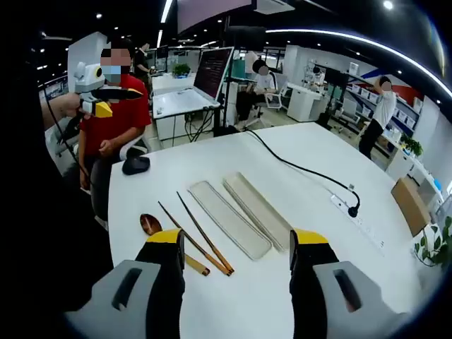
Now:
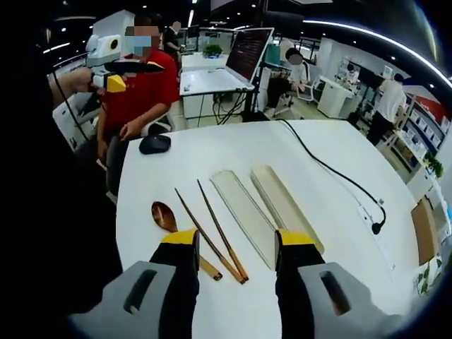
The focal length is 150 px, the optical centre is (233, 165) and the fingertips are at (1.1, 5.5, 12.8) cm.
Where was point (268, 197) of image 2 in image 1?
[241, 199]
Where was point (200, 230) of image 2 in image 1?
[183, 232]
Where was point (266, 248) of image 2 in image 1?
[246, 243]
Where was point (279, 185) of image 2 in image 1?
[249, 187]
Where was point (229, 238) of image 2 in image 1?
[211, 237]
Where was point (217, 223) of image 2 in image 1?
[198, 226]
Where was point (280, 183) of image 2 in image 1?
[250, 186]
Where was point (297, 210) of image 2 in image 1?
[270, 207]
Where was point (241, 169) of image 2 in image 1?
[215, 179]
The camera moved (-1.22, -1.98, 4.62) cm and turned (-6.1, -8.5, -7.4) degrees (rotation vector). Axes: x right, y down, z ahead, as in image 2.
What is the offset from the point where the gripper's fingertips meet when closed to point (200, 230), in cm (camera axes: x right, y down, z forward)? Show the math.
In image 1: (183, 232)
Lens distortion: too large to triangulate
Depth by eye ≈ 25.0 cm
Right of the camera ≈ -6.1 cm
Down from the camera ≈ 11.9 cm
From the fingertips = (right, down, depth) − fingertips = (-6.1, 11.9, 25.0) − (1.1, 5.5, 12.8) = (-7.2, 6.4, 12.2) cm
Is that point where the fingertips would close? no
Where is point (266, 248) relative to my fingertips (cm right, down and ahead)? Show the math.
In image 1: (246, 243)
Lens distortion: too large to triangulate
Depth by eye ≈ 23.6 cm
Right of the camera ≈ 6.0 cm
Down from the camera ≈ 15.1 cm
From the fingertips = (right, down, depth) − fingertips = (6.0, 15.1, 23.6) − (1.1, 5.5, 12.8) = (4.9, 9.6, 10.8) cm
Is that point where the fingertips would close? no
